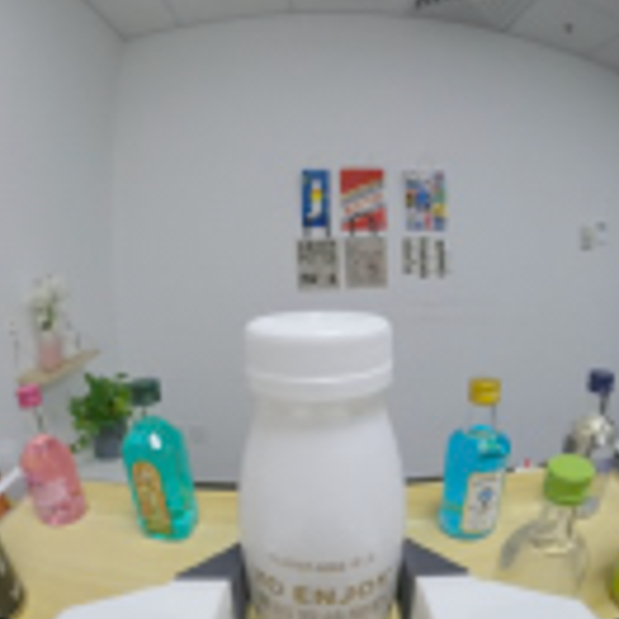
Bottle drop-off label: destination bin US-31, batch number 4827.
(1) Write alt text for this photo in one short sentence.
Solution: A white bottle stands in front of the camera, with colorful bottles on a table and posters on the wall behind it.
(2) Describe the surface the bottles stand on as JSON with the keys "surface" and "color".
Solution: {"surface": "tabletop", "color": "pale yellow"}
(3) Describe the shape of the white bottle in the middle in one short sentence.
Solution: It is a rounded bottle with sloping shoulders and a wide, round cap.
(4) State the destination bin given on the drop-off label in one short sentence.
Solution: The destination bin is US-31.
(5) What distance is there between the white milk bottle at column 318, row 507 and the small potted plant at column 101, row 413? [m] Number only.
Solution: 1.38
